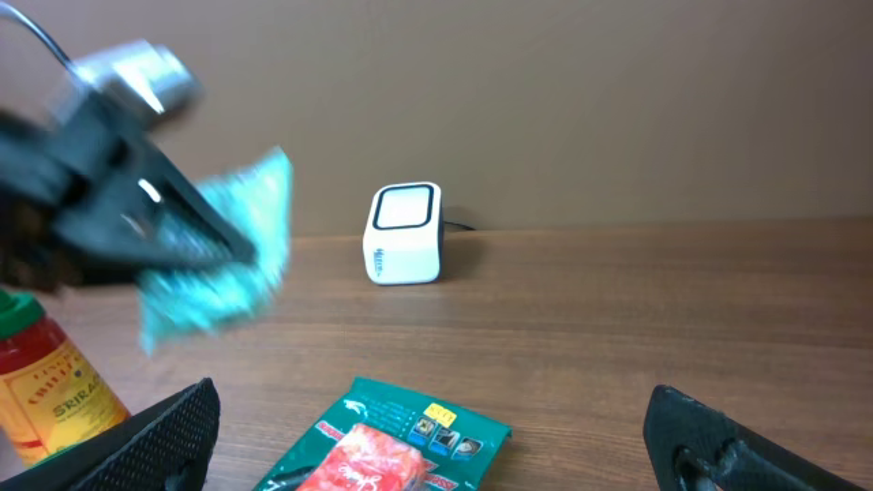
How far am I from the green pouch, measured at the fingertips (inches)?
~8.6 inches
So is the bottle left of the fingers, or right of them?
left
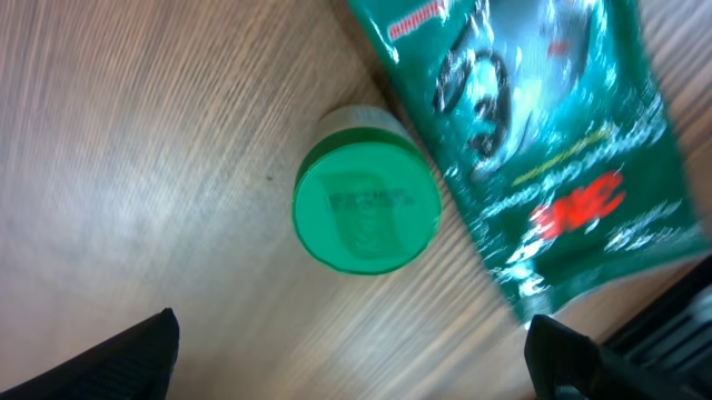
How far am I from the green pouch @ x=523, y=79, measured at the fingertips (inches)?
~7.1 inches
